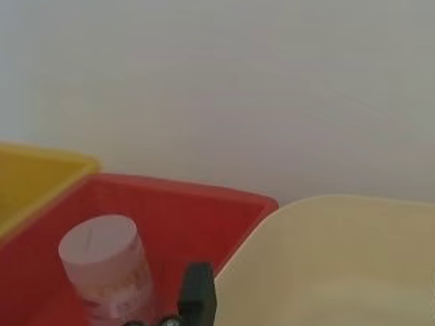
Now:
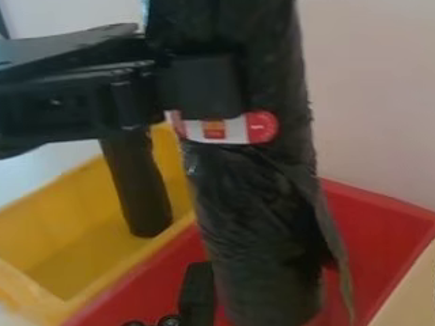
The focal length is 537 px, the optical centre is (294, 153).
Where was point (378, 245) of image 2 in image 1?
[212, 237]
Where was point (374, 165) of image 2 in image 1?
[211, 157]
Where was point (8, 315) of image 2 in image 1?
out of view
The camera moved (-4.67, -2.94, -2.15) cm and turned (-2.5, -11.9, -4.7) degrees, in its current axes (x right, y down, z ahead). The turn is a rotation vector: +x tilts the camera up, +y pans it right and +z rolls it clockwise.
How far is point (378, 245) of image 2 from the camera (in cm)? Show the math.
Same point in image 1: (212, 237)
Lens distortion: small
Corrected for the turn = (212, 237) rotated by (2.5, 11.9, 4.7) degrees = (319, 210)
Disparity in x = 319 − 378 = -59 px
Pixels from centre = 319 − 294 = 25 px
Depth = (focal length × move right − pixels from centre × move ahead) / disparity = (537 × (-4.67) − 25 × (-2.15)) / (-59) = (-2507.79 − (-53.75)) / (-59) = -2454.04 / (-59) = 41.6 cm
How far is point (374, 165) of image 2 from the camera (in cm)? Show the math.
Same point in image 1: (211, 157)
Lens distortion: small
Corrected for the turn = (211, 157) rotated by (2.5, 11.9, 4.7) degrees = (324, 131)
Disparity in x = 324 − 374 = -50 px
Pixels from centre = 324 − 294 = 30 px
Depth = (focal length × move right − pixels from centre × move ahead) / disparity = (537 × (-4.67) − 30 × (-2.15)) / (-50) = (-2507.79 − (-64.5)) / (-50) = -2443.29 / (-50) = 48.9 cm
